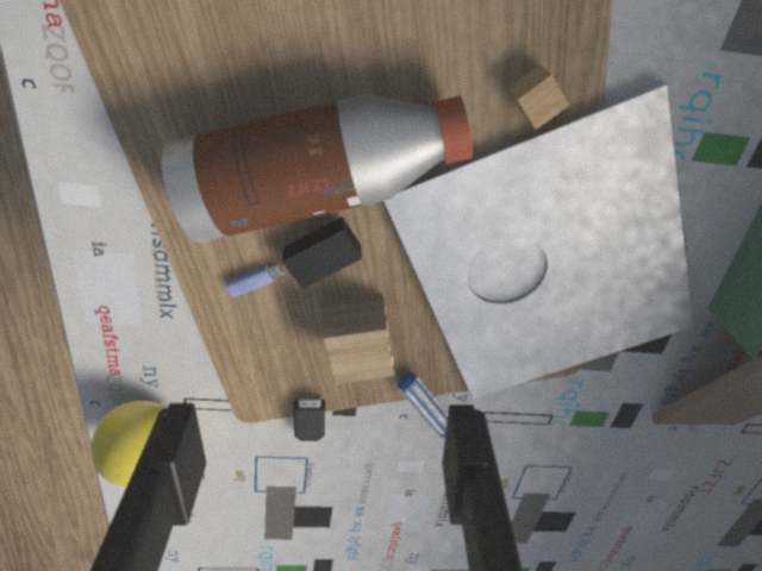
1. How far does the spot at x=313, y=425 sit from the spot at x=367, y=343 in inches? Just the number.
4.2
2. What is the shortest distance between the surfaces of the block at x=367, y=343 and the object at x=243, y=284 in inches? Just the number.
1.3
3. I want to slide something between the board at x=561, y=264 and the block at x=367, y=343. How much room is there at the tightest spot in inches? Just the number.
1.0
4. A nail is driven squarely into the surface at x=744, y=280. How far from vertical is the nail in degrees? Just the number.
90
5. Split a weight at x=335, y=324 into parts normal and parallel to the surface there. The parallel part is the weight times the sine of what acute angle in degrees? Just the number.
90
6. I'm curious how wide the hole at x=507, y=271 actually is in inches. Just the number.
2.0
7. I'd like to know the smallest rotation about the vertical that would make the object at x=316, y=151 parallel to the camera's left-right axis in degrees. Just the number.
12
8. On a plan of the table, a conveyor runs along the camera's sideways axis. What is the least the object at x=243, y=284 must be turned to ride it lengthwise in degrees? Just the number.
22
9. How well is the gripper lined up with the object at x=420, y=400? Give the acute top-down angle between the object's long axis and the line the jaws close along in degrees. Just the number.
57
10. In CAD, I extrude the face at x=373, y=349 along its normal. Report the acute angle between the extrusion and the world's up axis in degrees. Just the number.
0
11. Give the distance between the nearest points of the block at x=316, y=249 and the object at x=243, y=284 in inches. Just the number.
0.3
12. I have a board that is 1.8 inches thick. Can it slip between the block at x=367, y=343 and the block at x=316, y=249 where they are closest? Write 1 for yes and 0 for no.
0
